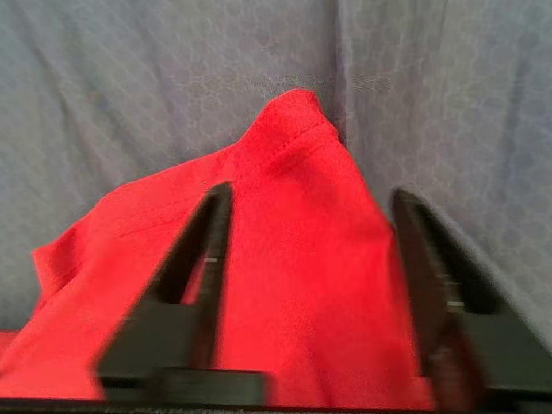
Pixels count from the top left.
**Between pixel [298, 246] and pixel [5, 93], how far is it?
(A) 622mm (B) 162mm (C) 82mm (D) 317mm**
B

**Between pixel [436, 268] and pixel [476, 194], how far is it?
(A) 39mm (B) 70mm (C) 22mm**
B

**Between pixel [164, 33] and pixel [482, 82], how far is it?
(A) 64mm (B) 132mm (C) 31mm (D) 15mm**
B

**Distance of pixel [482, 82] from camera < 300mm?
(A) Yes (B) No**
A

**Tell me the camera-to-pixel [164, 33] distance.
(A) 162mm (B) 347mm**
A

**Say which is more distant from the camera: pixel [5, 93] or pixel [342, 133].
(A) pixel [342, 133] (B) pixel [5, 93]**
B

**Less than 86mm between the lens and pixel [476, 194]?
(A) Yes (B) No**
B

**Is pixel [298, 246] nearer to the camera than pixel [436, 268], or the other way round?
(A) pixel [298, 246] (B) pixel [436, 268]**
B

